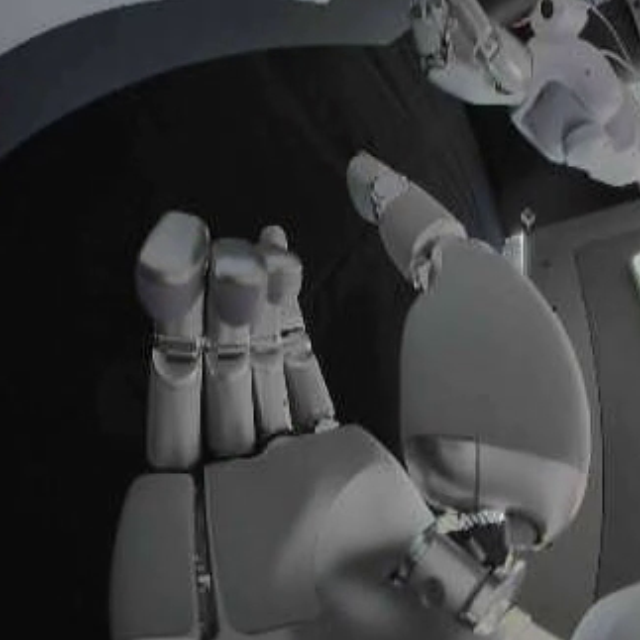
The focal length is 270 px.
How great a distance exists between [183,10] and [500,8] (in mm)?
1513

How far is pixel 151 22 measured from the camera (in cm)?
15.0

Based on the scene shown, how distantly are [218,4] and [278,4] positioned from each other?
0.091 meters

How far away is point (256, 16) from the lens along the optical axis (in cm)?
23.5

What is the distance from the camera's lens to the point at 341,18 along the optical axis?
34.4 cm

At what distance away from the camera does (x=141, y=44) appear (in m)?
0.166

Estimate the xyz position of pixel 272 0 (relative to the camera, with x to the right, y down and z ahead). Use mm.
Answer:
(-63, -294, 219)

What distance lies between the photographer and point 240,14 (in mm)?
216

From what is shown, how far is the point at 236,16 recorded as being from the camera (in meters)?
0.215

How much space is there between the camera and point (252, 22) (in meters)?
0.242

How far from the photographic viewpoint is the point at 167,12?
0.152 m

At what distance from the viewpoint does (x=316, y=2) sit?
0.865 ft

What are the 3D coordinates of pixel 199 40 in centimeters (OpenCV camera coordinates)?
(-14.4, -24.6, 21.8)

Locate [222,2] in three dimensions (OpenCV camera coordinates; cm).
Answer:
(-10.5, -24.9, 18.1)
